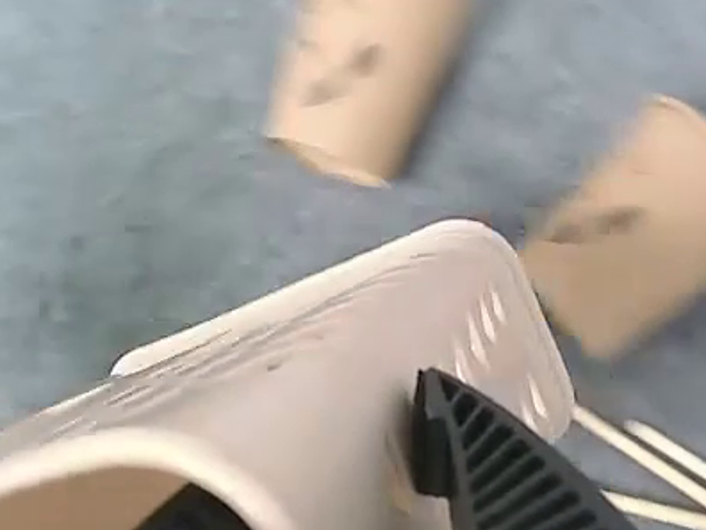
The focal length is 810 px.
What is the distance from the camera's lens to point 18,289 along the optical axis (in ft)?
1.346

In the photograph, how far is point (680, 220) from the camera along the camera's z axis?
11.31 inches

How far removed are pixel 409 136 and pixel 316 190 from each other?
56 millimetres

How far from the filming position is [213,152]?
0.403 metres

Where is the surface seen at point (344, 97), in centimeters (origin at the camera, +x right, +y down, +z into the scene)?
(-0.3, -7.0, 33.7)

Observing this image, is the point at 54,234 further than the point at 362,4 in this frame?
Yes

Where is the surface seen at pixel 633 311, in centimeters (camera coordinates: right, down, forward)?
(10.5, 1.7, 29.6)

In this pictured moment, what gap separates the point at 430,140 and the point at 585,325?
0.405ft

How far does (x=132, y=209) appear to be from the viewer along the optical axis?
1.332 ft

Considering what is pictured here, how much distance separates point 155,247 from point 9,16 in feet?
0.520

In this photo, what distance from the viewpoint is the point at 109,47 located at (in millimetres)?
431

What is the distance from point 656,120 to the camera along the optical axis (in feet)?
0.983

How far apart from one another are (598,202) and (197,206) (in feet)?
0.636

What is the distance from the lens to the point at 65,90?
43.0cm

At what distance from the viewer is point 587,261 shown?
0.296m

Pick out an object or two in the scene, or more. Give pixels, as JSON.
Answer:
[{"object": "tan basket", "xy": [298, 373]}]

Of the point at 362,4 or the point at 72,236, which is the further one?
the point at 72,236
